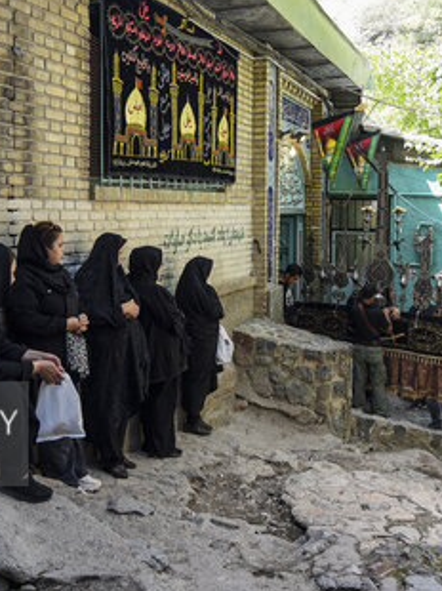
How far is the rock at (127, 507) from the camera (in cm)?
399.4
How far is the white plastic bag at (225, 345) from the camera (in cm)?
630.1
